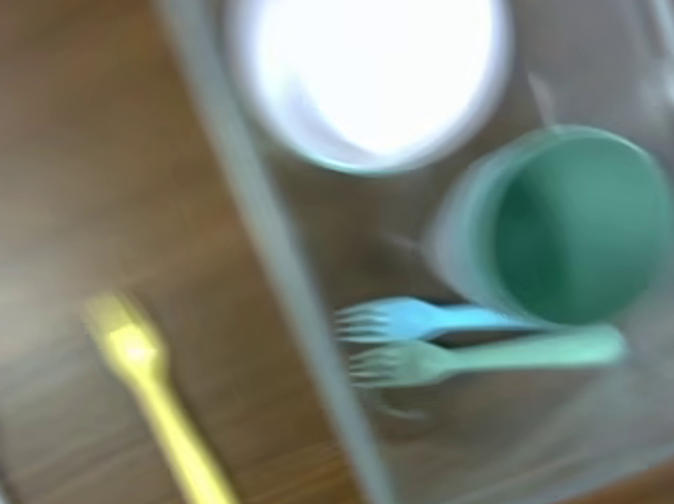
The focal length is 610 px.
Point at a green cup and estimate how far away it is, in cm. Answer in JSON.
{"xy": [553, 239], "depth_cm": 22.8}
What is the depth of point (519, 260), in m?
0.231
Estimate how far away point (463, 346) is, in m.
0.345
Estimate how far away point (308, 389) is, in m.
0.350
